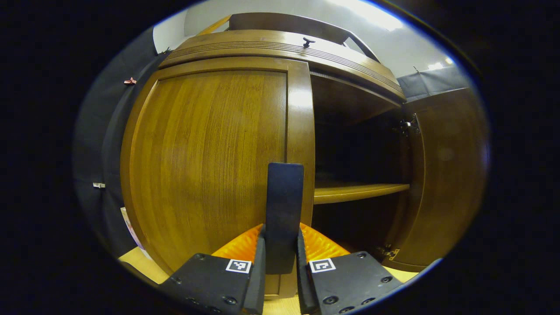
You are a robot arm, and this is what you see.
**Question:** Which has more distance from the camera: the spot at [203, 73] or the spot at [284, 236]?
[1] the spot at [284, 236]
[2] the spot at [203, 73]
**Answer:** 2

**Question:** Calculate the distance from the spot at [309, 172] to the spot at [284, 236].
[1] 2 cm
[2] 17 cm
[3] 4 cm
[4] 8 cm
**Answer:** 4

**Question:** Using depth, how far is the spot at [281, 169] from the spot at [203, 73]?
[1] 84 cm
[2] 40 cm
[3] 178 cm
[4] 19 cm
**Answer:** 4

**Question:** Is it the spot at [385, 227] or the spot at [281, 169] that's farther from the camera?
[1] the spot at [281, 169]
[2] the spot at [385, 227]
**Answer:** 2

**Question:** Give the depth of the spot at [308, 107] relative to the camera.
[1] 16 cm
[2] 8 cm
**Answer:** 1

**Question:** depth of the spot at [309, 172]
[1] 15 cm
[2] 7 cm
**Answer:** 1

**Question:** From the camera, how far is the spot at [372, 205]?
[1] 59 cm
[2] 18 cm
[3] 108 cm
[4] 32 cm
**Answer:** 4

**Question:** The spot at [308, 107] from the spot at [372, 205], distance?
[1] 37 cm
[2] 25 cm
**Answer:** 1

